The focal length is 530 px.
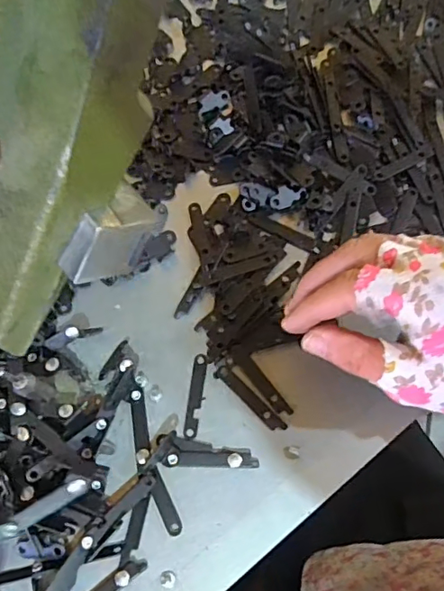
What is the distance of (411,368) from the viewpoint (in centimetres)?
24.4

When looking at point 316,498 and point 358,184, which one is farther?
point 358,184

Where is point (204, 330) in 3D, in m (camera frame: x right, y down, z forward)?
(-0.011, 0.023, 0.339)

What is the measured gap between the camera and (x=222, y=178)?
0.38m

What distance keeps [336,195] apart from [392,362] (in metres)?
0.16

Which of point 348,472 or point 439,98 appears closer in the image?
point 348,472

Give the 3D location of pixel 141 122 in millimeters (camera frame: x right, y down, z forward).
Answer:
(-18, -38, 123)

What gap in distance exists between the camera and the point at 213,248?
35.6 cm

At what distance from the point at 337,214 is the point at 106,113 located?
26.8 centimetres

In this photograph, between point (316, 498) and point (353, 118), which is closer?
point (316, 498)

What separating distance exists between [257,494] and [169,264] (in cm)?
15.7

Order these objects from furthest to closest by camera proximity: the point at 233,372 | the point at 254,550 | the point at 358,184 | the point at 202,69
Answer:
1. the point at 202,69
2. the point at 358,184
3. the point at 233,372
4. the point at 254,550

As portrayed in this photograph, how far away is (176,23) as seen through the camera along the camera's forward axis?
432 millimetres

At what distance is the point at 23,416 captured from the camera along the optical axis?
29.8cm

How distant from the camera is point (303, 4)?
433 mm

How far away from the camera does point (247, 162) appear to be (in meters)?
0.38

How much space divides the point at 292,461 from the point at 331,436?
2.9 centimetres

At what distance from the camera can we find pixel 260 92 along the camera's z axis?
394 mm

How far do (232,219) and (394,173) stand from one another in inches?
4.59

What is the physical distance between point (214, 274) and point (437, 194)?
162 mm

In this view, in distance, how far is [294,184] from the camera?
1.204ft

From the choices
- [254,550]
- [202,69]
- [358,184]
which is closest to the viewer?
[254,550]

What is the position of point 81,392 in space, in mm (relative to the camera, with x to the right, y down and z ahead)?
(-86, 60, 325)
